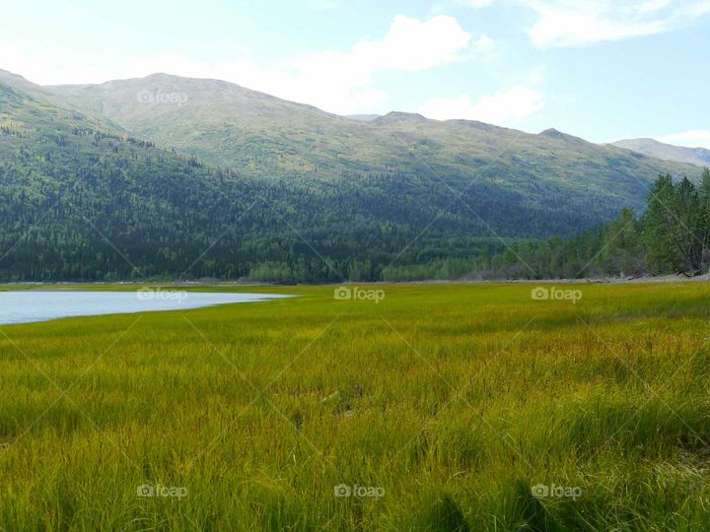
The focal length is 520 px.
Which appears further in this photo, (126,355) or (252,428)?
(126,355)

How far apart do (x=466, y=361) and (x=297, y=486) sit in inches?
292

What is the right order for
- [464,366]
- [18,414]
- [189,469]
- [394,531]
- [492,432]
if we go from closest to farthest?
[394,531]
[189,469]
[492,432]
[18,414]
[464,366]

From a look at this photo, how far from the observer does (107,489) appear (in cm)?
419

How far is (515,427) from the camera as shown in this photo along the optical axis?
5507mm

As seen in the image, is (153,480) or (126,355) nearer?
(153,480)

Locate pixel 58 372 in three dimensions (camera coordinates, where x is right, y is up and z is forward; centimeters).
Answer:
(-658, -238, 1132)

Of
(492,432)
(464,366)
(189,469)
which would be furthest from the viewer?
(464,366)

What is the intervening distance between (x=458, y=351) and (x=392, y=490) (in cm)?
925

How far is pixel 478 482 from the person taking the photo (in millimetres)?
4162

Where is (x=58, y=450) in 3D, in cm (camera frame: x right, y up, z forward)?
(-308, -192, 529)

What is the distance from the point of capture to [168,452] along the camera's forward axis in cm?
519

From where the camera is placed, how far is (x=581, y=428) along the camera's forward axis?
5.76 m

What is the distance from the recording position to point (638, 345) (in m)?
11.6

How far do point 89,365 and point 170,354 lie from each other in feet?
7.34

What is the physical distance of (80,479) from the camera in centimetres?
452

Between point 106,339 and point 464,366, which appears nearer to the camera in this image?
point 464,366

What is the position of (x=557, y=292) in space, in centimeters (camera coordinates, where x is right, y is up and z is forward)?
(1986, -260, 5147)

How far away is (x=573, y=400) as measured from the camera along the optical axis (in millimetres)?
6320

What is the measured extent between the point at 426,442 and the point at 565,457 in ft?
4.60

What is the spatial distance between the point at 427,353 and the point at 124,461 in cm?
894

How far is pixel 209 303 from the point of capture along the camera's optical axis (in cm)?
6840

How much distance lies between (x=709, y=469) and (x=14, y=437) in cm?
790
